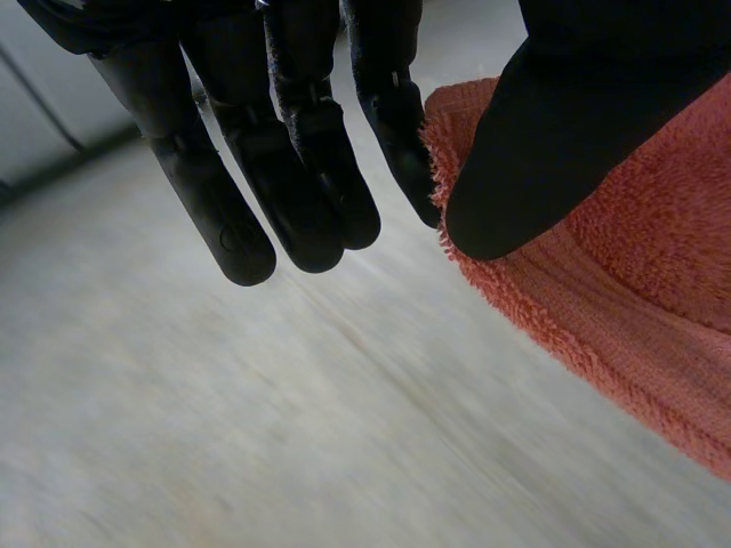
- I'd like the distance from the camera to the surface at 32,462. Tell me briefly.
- Roughly 62.9 cm from the viewpoint.
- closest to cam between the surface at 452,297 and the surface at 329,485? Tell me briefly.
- The surface at 329,485 is nearer the lens.
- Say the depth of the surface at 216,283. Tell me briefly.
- Looks like 79.2 cm.
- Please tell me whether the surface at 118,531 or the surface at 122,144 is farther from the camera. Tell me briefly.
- The surface at 122,144 is further away.
